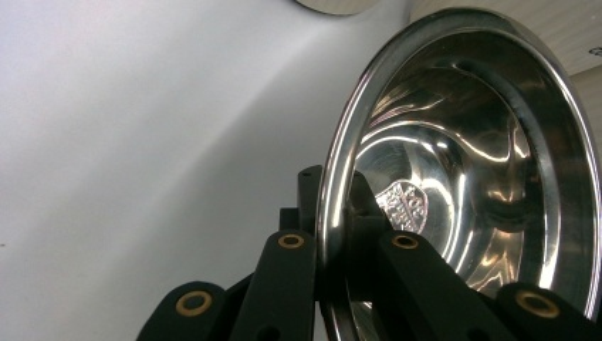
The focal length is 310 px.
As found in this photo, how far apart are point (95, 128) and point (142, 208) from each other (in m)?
0.041

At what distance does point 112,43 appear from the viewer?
0.143 m

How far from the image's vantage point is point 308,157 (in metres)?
0.163

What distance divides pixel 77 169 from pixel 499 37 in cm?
17.0

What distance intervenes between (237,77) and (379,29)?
91 mm

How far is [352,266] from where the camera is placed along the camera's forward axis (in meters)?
0.076

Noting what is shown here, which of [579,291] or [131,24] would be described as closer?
[579,291]

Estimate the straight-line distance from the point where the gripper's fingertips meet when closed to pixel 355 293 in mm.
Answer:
44

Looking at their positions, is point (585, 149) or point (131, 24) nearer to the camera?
point (585, 149)

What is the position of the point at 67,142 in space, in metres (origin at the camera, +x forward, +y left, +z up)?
(0.134, 0.102, 0.012)

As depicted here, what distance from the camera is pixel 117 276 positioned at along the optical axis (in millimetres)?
133

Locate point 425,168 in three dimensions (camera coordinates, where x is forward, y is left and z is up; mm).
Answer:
(150, -61, 1)

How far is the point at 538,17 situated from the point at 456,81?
3.2cm

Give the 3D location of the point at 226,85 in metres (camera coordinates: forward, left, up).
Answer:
(0.155, 0.038, 0.043)

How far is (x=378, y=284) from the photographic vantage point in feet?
0.241

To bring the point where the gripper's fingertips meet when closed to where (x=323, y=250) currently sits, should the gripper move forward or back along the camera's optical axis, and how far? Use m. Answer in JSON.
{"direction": "back", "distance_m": 0.039}

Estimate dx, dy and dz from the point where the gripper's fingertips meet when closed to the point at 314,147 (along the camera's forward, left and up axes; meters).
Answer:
(0.050, 0.002, 0.020)

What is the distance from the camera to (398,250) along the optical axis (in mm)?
69

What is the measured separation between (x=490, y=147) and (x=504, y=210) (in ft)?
0.108

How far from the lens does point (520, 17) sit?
0.107 m

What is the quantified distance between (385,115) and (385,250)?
0.253 ft

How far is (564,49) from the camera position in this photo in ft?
0.368

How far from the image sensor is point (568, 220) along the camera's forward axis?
13.4cm

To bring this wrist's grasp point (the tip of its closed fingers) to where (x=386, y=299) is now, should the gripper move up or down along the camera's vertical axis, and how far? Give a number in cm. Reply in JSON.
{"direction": "down", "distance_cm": 2.1}
